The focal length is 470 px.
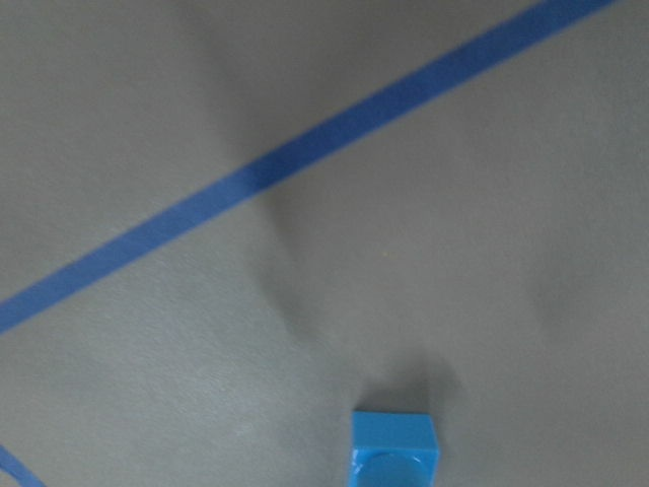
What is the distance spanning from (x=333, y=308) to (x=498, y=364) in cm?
6.8

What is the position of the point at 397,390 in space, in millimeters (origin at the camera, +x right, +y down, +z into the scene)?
(28, 57, 186)

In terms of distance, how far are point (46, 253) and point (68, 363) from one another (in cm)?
4.8

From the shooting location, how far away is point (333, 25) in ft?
0.434

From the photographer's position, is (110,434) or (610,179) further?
(110,434)

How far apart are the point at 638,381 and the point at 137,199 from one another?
199 mm

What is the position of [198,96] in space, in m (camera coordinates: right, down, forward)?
(-0.038, -0.044, 0.140)

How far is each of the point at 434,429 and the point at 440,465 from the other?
0.021 metres

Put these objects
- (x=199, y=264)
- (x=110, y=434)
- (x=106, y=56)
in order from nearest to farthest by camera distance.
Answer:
1. (x=106, y=56)
2. (x=199, y=264)
3. (x=110, y=434)

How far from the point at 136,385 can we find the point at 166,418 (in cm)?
2.0

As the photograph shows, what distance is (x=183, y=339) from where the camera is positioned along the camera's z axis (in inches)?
6.94

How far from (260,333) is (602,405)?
140mm

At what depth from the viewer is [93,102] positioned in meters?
0.141

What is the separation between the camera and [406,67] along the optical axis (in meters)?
0.137

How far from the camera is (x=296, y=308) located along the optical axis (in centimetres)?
17.1

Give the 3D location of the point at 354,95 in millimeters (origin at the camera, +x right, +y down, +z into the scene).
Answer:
(9, -45, 140)

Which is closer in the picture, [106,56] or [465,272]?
[106,56]

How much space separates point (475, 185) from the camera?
0.498 feet

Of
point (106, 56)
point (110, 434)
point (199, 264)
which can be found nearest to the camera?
point (106, 56)

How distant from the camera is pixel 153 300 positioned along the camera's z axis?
17.0 cm

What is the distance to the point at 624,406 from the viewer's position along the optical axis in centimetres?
18.9

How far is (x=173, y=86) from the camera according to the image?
139 mm

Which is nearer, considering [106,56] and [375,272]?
[106,56]
